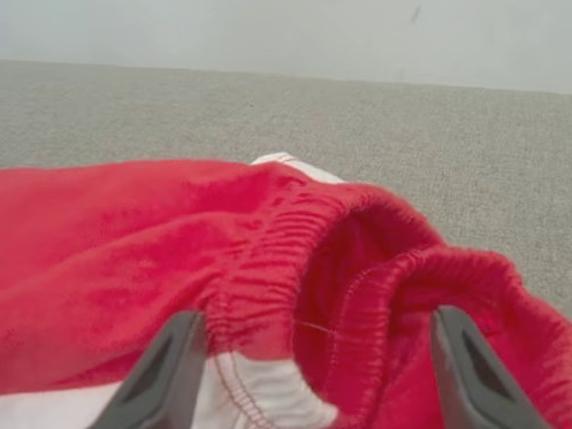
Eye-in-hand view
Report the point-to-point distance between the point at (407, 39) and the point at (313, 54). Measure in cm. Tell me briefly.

~8.6cm

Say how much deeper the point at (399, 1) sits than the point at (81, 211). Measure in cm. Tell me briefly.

Roughly 32.1cm farther from the camera.

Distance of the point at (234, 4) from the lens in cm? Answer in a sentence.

It's about 53.7cm away.

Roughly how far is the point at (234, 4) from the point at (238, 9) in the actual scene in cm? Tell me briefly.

Around 0.6cm, point to point.

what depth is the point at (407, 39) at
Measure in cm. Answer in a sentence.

It's 49.3cm away.

